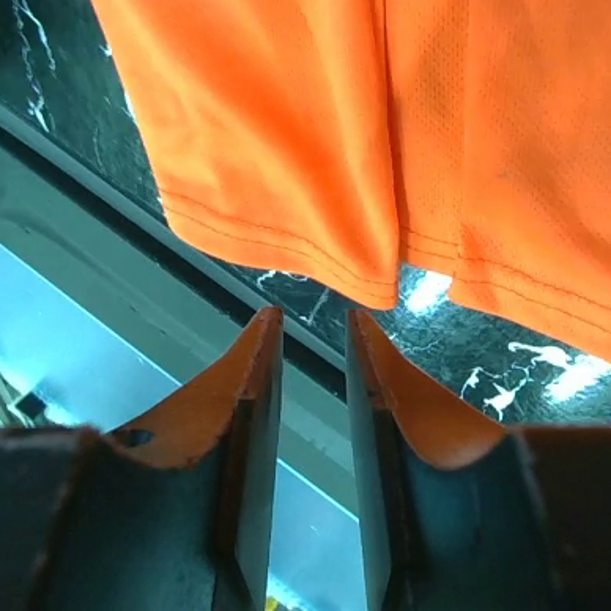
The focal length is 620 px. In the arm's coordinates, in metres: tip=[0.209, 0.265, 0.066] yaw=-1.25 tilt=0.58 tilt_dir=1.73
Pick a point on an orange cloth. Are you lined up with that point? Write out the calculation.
Orange cloth: at (522, 76)
Spot straight below the gripper: (413, 196)
Error right in the picture ≈ 0.022 m
Error up in the picture ≈ 0.047 m
Picture right, in the arm's axes = (cos(yaw), sin(yaw)) = (cos(-1.25), sin(-1.25)) = (0.315, -0.949)
Picture up, in the arm's axes = (-sin(yaw), cos(yaw)) = (0.949, 0.315)
Move = error right × picture right + error up × picture up = 0.022 × (0.315, -0.949) + 0.047 × (0.949, 0.315) = (0.052, -0.006) m
New position = tip + move = (0.209, 0.265) + (0.052, -0.006) = (0.261, 0.259) m
Distance to move = √(0.052² + (-0.006)²) = 0.052 m
Lined up (within 0.02 m)? 0.052 ≥ 0.02, so no
